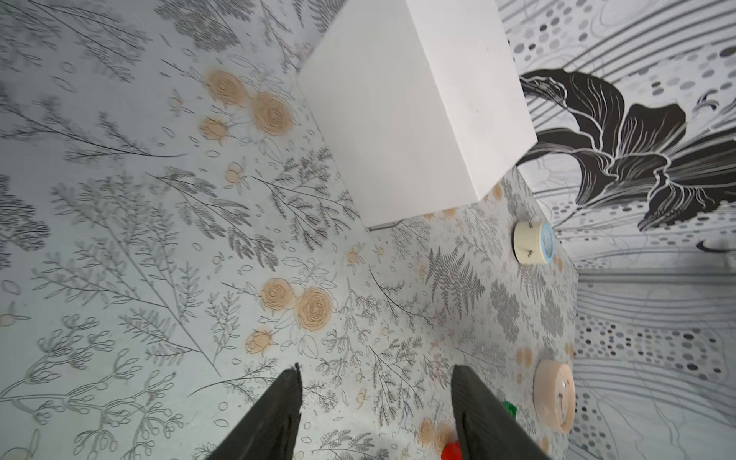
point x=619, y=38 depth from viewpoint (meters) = 0.40
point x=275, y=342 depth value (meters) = 0.23
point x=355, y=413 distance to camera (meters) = 0.27
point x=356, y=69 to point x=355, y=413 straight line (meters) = 0.31
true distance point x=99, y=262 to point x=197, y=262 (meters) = 0.05
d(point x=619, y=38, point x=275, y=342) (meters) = 0.63
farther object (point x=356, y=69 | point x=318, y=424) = point x=318, y=424
